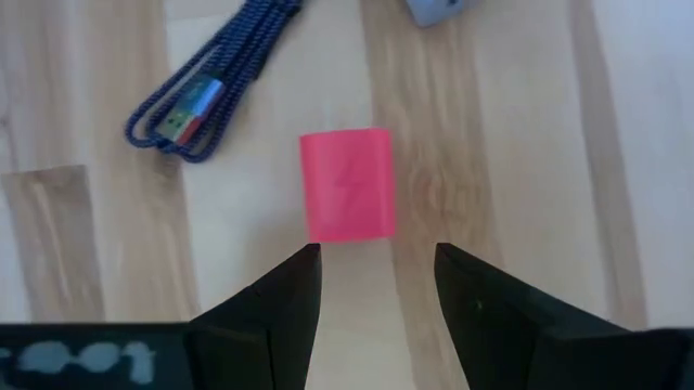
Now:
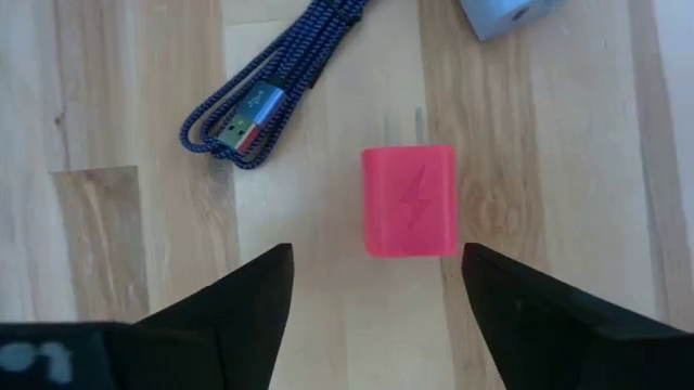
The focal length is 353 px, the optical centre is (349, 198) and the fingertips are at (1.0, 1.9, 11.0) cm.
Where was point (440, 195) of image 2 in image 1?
[375, 178]
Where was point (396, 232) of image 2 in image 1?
[333, 216]
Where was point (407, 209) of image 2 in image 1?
[342, 193]
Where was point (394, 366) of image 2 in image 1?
[351, 354]
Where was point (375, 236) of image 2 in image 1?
[314, 221]
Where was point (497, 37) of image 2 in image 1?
[437, 23]
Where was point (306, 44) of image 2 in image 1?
[245, 36]
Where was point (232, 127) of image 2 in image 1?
[172, 120]
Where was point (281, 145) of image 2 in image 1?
[229, 139]
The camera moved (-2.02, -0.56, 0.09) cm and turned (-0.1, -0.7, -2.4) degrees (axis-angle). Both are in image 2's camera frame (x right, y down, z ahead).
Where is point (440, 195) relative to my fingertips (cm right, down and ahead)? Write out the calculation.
In image 1: (375, 178)
Lens distortion: small
Without the rotation = (375, 178) rotated by (0.1, 0.7, 2.4) degrees = (380, 179)
Disparity in x = 380 − 440 = -60 px
Pixels from centre = 380 − 349 = 31 px
Depth = (focal length × move right − pixels from centre × move ahead) / disparity = (353 × (-2.02) − 31 × 0.09) / (-60) = (-713.06 − 2.79) / (-60) = -715.85 / (-60) = 11.9 cm
Right of the camera = (x − centre x) × depth / focal length = (440 − 349) × 11.9 / 353 = 3.1 cm
Down from the camera = (y − centre y) × depth / focal length = (195 − 198) × 11.9 / 353 = -0.1 cm
From the fingertips = (right, down, depth) − fingertips = (3.1, -0.1, 11.9) − (1.0, 1.9, 11.0) = (2.1, -2.0, 0.9) cm
Between the fingers? no
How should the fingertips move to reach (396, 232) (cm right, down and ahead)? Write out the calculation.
In image 1: (333, 216)
Lens distortion: small
Without the rotation = (333, 216) rotated by (0.1, 0.7, 2.4) degrees = (337, 215)
Disparity in x = 337 − 396 = -59 px
Pixels from centre = 337 − 349 = -12 px
Depth = (focal length × move right − pixels from centre × move ahead) / disparity = (353 × (-2.02) − (-12) × 0.09) / (-59) = (-713.06 − (-1.08)) / (-59) = -711.98 / (-59) = 12.1 cm
Right of the camera = (x − centre x) × depth / focal length = (396 − 349) × 12.1 / 353 = 1.6 cm
Down from the camera = (y − centre y) × depth / focal length = (232 − 198) × 12.1 / 353 = 1.2 cm
From the fingertips = (right, down, depth) − fingertips = (1.6, 1.2, 12.1) − (1.0, 1.9, 11.0) = (0.6, -0.7, 1.1) cm
Between the fingers? maybe
